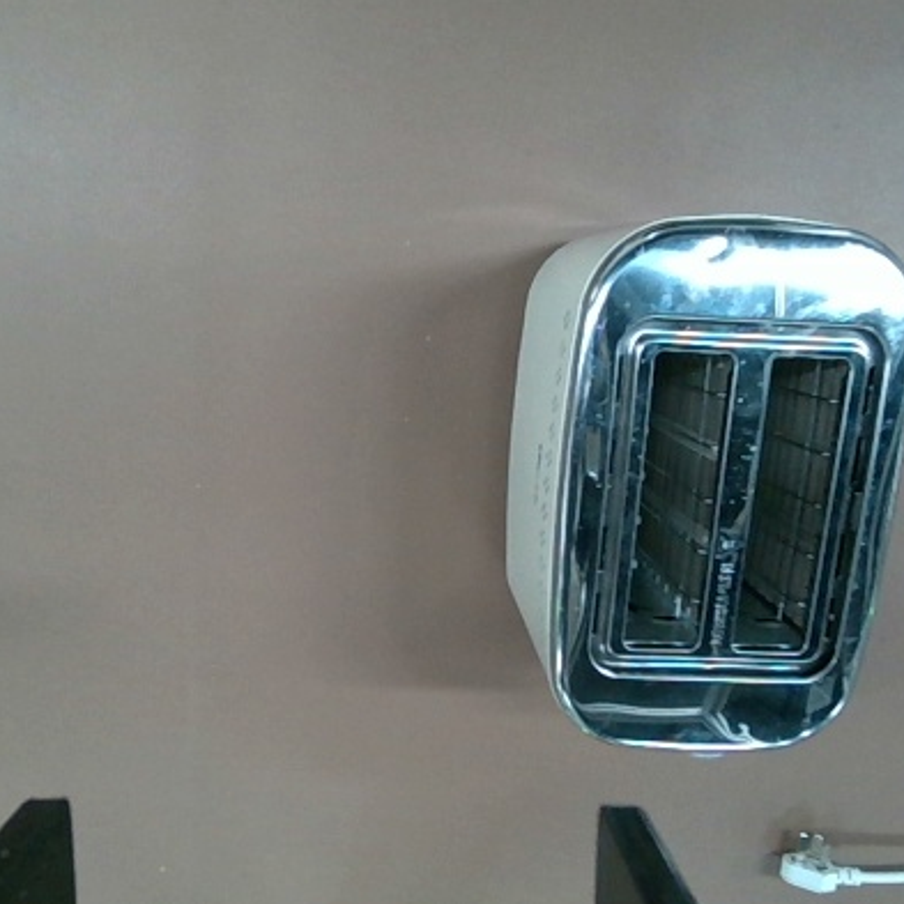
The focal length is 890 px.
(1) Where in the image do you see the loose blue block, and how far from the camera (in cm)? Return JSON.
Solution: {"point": null, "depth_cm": null}
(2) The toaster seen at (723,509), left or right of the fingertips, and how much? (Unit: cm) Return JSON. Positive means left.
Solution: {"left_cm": -15.8}
